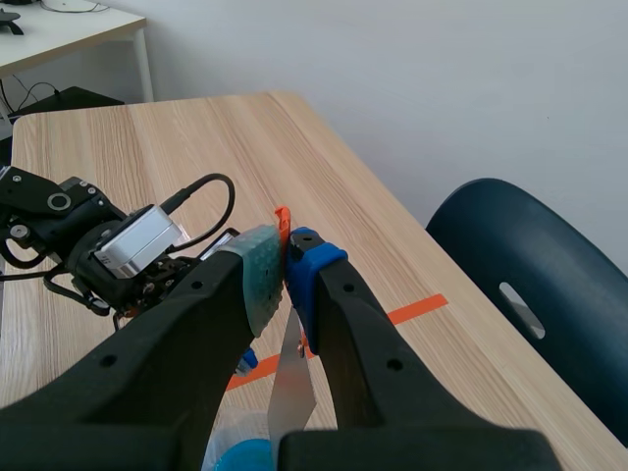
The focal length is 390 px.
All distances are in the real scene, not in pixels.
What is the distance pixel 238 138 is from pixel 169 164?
149 mm

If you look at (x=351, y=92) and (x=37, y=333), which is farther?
(x=351, y=92)

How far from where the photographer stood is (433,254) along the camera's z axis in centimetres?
59.8

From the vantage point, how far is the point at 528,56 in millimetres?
766

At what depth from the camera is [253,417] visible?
0.400m

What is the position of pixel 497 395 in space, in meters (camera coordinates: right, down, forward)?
(0.208, 0.192, 0.449)

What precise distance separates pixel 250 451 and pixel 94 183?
49.4 centimetres

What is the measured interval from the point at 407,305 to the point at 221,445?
28.5cm

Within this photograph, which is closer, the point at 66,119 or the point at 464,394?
the point at 464,394

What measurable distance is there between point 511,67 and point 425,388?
2.968 ft

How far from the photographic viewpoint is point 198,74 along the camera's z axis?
1.218 meters

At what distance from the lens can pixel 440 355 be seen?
47.7cm

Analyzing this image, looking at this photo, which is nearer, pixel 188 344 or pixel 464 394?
pixel 188 344

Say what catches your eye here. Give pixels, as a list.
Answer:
- orange strip (283, 219)

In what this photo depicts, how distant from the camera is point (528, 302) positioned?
60.3cm

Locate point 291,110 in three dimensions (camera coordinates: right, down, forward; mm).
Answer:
(-64, -277, 865)

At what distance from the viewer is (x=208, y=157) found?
0.703 metres

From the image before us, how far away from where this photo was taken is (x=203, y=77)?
3.995ft
